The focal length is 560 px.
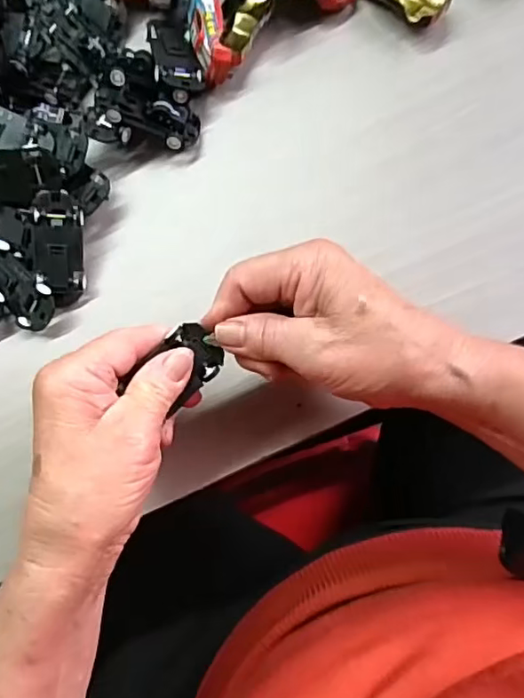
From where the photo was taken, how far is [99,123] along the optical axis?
360 millimetres

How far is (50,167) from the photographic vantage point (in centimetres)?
33.8

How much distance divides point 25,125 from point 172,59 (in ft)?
0.329

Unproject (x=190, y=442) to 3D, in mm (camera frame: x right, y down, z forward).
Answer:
(-43, 56, 334)

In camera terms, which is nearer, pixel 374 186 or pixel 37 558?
pixel 37 558

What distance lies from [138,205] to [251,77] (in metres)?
0.113

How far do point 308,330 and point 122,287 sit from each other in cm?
15.5

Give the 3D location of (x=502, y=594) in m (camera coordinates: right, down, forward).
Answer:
(0.121, 0.124, 0.282)

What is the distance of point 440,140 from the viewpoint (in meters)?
0.361

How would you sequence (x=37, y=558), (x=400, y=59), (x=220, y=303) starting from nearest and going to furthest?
(x=37, y=558) → (x=220, y=303) → (x=400, y=59)

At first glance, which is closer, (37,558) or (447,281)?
(37,558)

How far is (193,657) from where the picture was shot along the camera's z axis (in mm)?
423

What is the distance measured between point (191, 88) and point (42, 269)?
14.6 cm

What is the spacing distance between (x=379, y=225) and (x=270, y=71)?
0.415 ft

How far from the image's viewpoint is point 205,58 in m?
0.365

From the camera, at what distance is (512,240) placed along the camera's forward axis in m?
0.349

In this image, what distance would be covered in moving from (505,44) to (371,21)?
85 mm

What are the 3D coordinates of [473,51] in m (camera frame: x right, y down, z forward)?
(0.133, -0.186, 0.367)

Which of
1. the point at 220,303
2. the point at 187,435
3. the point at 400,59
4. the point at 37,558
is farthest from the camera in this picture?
the point at 400,59

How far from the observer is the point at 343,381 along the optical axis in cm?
25.1

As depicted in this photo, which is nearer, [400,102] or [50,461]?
[50,461]

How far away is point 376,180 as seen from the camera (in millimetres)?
362

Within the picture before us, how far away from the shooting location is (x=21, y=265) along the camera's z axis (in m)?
0.349
